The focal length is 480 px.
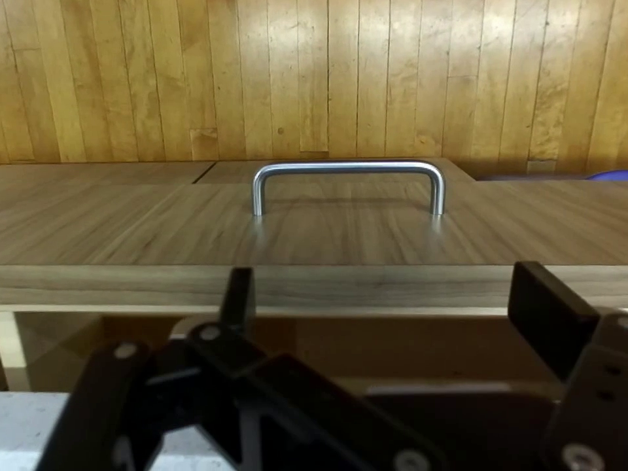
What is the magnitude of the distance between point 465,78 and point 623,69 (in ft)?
0.954

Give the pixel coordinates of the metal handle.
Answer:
(348, 167)

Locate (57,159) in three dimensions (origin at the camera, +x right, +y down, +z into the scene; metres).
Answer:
(-0.546, -0.163, 0.998)

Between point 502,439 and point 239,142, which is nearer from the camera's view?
point 502,439

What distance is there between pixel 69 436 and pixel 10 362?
0.644 feet

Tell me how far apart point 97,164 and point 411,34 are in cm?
65.0

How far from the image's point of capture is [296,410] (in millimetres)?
84

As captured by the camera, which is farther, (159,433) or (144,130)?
(144,130)

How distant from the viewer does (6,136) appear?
983 mm

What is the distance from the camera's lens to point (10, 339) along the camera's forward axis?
9.27 inches

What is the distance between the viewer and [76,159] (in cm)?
99.7

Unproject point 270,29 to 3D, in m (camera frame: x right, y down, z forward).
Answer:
(-0.084, -0.395, 0.914)

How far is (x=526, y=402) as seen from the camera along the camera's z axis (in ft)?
0.317

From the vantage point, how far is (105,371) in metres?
0.099

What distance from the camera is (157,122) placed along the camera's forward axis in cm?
96.9

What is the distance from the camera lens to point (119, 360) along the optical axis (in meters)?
0.103

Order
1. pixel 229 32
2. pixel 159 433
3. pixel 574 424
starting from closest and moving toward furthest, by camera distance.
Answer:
pixel 574 424 → pixel 159 433 → pixel 229 32

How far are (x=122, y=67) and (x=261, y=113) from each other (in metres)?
0.292
